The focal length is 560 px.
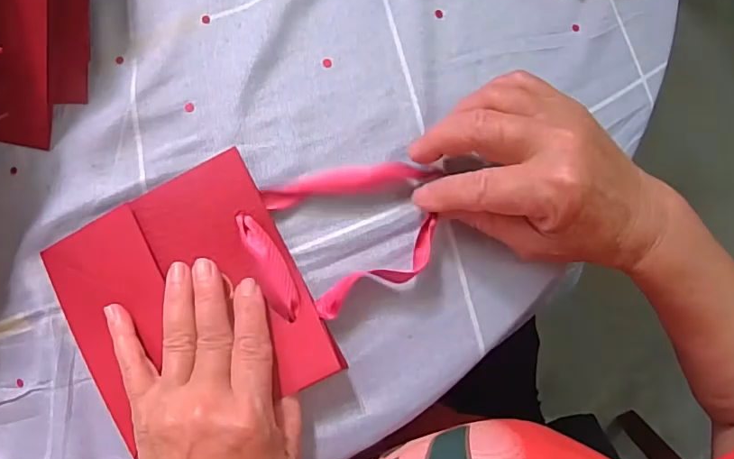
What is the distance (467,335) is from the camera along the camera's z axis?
1.012 ft

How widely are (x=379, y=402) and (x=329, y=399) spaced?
0.028m

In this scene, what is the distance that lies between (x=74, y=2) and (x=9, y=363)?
226 mm

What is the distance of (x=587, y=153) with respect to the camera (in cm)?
24.6

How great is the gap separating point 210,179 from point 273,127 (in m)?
0.046

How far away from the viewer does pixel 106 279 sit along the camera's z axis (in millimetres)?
289

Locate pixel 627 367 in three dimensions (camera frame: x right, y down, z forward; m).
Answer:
(0.620, 0.329, 1.184)

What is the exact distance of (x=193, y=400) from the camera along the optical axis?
244mm

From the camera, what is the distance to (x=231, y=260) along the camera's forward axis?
0.295m

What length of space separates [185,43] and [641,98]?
0.969 feet

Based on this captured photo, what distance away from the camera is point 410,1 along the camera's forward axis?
0.322m

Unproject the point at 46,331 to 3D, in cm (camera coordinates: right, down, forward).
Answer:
(-18.6, 6.4, 28.5)

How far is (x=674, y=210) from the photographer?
0.883 feet

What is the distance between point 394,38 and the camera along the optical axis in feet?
1.046

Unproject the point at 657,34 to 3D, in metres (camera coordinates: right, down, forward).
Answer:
(0.211, -0.132, 0.338)

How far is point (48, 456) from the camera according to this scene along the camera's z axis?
0.280 metres
